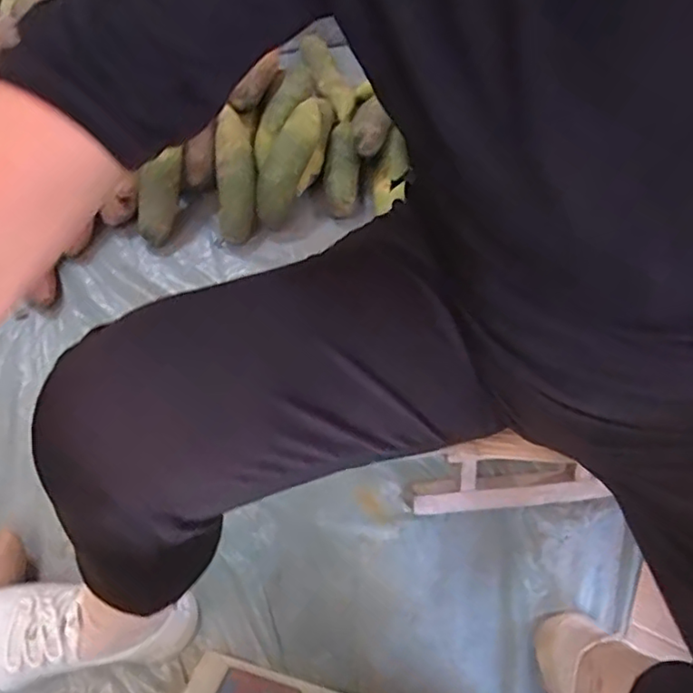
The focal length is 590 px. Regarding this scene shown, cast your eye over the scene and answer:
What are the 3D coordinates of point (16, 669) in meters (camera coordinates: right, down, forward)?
(-0.293, 0.287, 0.523)

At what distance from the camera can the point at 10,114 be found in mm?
296

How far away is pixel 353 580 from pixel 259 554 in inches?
4.29

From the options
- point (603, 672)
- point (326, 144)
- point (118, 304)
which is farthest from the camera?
point (326, 144)

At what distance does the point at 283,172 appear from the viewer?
866mm

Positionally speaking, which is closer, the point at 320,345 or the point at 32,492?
the point at 320,345

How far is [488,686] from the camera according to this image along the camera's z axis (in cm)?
60.8

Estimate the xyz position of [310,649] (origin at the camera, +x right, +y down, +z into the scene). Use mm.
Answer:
(-38, 319, 619)

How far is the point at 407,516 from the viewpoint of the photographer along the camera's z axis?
0.69m

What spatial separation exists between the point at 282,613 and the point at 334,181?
0.60 meters

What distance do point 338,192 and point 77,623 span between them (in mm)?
644

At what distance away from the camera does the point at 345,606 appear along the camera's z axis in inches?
25.30

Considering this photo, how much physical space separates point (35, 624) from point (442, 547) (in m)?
0.42

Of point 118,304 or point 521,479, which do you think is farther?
point 118,304

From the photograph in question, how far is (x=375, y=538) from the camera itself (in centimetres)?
68.0

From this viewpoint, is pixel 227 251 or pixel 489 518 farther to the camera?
pixel 227 251

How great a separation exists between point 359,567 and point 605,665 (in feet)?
0.85

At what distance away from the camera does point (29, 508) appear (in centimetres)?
70.2

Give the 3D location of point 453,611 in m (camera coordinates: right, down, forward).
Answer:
(0.117, 0.291, 0.646)

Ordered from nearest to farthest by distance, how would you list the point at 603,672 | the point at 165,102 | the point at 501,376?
the point at 165,102 → the point at 501,376 → the point at 603,672

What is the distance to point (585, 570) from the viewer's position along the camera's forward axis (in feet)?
2.21

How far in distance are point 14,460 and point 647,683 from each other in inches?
27.80

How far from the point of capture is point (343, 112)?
101.1 centimetres
